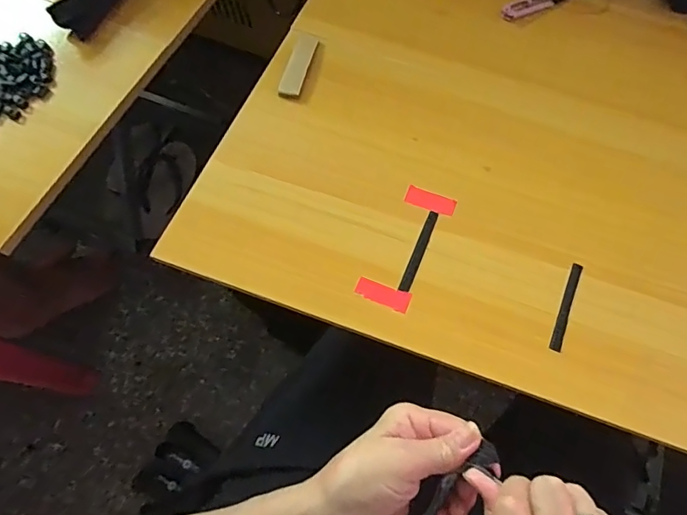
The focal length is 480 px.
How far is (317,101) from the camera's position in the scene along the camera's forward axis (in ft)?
1.705

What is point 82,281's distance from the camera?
1095 mm

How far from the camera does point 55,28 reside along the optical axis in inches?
24.91

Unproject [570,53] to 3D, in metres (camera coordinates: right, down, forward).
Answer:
(0.263, -0.236, 0.516)

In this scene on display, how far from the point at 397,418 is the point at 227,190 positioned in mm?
280

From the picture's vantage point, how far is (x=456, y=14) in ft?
1.772

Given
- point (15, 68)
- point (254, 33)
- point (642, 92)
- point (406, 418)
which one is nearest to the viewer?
point (406, 418)

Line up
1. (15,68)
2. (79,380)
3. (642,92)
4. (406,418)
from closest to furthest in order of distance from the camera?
(406,418) → (642,92) → (15,68) → (79,380)

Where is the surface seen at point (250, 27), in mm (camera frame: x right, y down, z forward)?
(-161, -414, 868)

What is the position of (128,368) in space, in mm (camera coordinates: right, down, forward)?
(-413, 216, 1018)

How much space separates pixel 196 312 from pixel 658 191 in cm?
87.8

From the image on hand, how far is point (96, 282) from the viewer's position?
1.105m

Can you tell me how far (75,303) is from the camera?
1.086 metres

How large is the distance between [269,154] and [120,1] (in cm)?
35.9

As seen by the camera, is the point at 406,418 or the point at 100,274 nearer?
the point at 406,418

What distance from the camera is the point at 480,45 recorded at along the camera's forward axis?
0.533 meters

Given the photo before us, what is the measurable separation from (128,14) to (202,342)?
610 mm

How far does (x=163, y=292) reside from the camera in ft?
3.499

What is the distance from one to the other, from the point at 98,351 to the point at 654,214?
99.8 centimetres

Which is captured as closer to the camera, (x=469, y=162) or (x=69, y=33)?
(x=469, y=162)

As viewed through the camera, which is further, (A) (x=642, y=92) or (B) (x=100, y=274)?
(B) (x=100, y=274)

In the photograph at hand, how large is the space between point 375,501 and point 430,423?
6.4 centimetres

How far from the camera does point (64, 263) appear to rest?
1.076 metres
